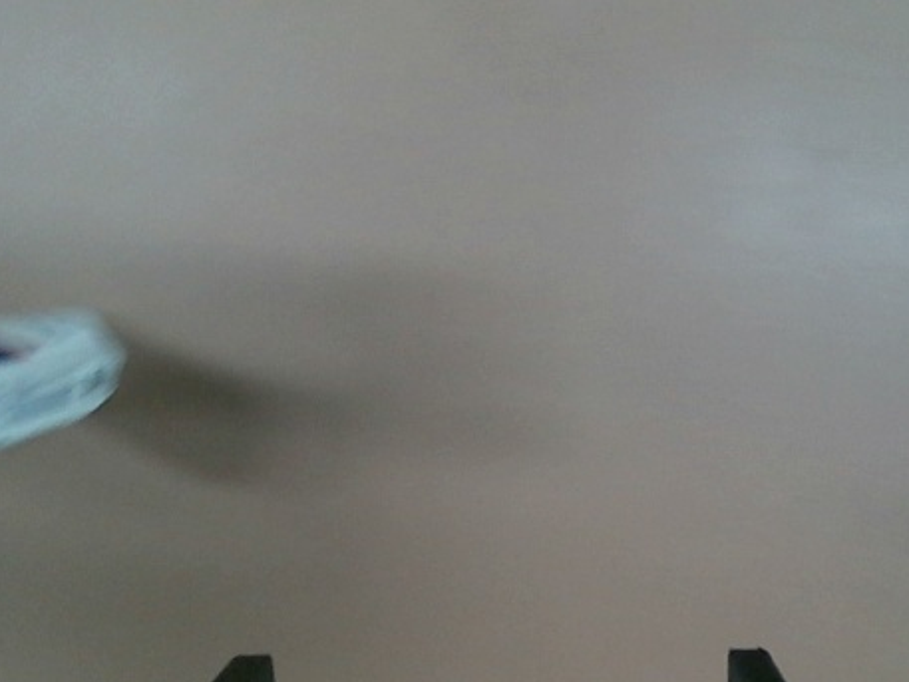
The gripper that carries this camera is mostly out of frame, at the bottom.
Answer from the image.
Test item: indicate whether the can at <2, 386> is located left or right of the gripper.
left
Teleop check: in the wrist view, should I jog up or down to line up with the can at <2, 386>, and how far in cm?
up: 3.3
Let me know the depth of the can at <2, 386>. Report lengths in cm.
37.9
